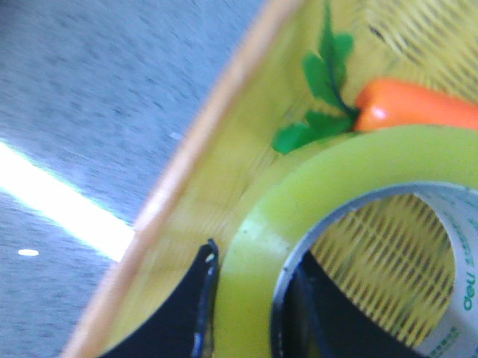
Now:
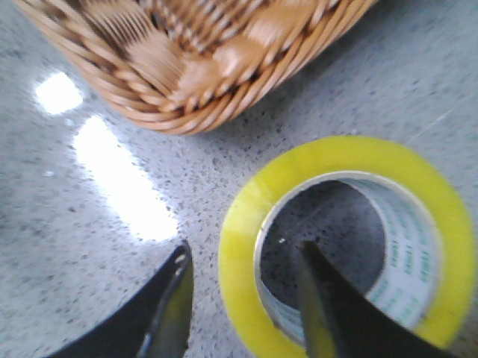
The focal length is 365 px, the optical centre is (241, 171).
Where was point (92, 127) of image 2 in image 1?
out of view
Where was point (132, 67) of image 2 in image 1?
out of view
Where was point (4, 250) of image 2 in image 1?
out of view
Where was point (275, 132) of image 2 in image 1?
out of view
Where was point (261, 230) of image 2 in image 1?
moved
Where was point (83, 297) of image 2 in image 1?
out of view
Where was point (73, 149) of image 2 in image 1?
out of view
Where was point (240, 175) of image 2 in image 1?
out of view
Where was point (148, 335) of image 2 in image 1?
on the gripper
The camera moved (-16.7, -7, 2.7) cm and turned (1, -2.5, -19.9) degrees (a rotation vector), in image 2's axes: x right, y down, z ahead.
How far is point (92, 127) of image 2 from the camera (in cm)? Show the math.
Same point in image 1: out of view, so can't triangulate
Depth ≈ 19.9 cm
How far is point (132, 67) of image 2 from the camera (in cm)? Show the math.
Same point in image 1: out of view, so can't triangulate
Depth ≈ 13.7 cm
